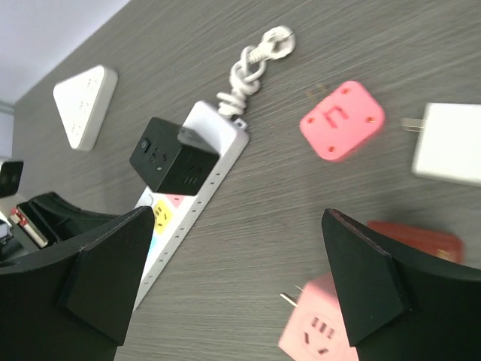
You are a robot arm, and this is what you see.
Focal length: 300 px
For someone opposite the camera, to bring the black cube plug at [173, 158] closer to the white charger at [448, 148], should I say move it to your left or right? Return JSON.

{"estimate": "left"}

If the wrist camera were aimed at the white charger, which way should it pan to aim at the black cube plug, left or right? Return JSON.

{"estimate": "left"}

